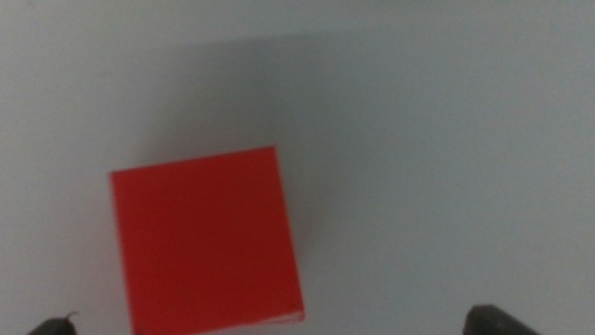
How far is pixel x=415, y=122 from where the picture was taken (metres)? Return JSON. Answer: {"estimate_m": 0.247}
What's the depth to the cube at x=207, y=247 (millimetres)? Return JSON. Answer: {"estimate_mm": 177}
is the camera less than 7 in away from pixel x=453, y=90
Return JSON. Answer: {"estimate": false}
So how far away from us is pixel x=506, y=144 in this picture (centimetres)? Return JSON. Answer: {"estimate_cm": 25.1}
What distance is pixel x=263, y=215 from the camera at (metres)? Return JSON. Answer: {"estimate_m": 0.182}
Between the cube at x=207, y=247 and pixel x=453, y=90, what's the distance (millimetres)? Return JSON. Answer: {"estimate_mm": 126}
